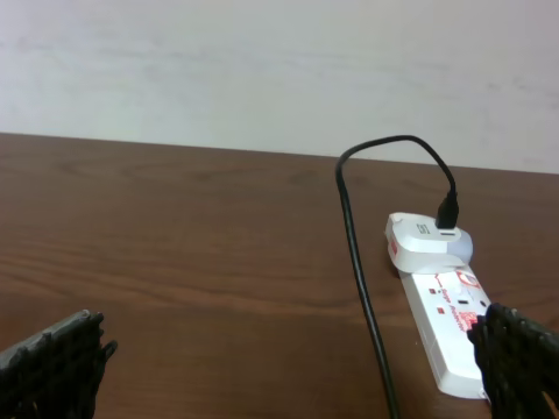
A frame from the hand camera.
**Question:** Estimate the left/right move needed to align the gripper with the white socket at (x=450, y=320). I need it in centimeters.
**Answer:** right 12.6

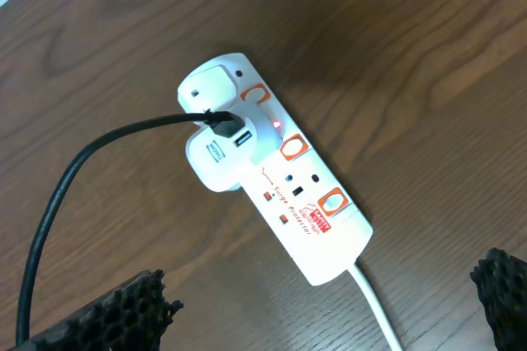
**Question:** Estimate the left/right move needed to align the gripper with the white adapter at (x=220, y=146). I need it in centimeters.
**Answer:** left 6.5

